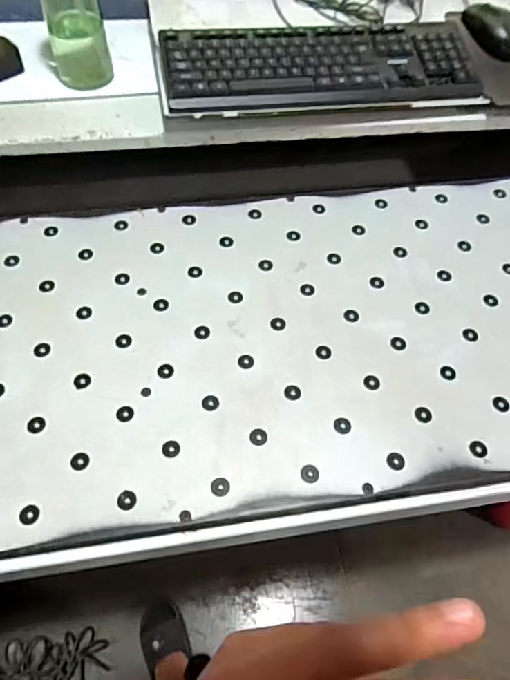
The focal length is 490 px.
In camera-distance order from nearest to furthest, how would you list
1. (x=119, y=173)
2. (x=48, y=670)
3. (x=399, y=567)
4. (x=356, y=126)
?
(x=356, y=126) < (x=119, y=173) < (x=48, y=670) < (x=399, y=567)

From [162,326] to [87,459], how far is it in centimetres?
19.0

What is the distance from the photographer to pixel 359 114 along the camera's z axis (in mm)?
679

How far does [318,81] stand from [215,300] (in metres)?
0.323

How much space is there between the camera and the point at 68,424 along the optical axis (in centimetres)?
56.9

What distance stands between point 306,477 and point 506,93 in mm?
615

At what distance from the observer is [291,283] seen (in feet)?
2.242

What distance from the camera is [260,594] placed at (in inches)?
53.59

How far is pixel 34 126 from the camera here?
643 millimetres

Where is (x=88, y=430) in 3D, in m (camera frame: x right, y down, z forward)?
(-0.193, 0.104, 0.565)

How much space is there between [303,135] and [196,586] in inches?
47.61

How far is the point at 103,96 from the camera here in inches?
26.60

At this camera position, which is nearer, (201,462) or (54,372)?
(201,462)

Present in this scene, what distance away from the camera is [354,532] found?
4.612 ft

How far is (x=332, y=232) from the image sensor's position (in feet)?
2.423

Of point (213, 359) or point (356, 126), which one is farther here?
point (356, 126)

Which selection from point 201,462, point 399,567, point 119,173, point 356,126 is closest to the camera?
point 201,462

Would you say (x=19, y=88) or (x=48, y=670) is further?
(x=48, y=670)

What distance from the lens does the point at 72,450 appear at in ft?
1.814

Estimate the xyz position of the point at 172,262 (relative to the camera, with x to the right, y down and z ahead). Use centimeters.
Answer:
(-11.7, -11.0, 69.6)

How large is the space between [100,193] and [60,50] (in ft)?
1.579

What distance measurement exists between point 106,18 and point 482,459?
83.0 cm

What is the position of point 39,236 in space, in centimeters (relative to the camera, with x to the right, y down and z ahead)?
(-31.3, -15.0, 71.2)
